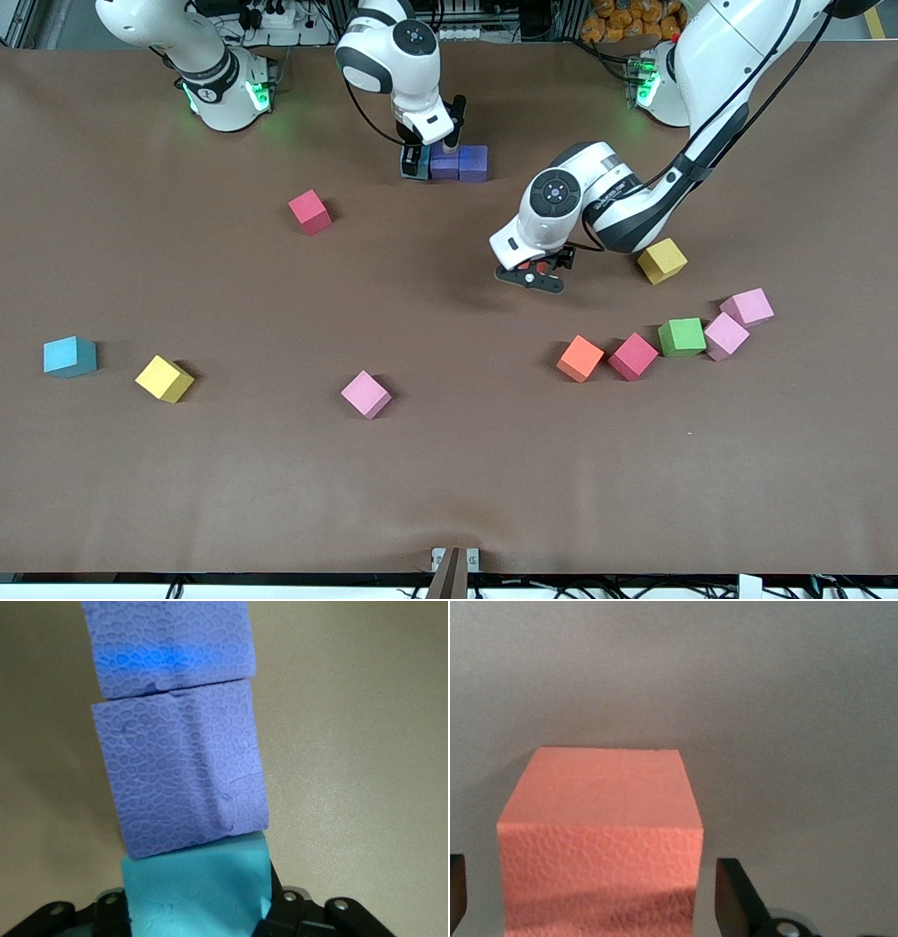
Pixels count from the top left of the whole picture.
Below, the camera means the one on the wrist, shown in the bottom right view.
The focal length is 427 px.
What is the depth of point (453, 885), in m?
0.140
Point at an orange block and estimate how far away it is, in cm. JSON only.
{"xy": [598, 863], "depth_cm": 12.4}
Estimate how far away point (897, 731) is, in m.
0.178
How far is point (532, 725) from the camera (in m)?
0.177
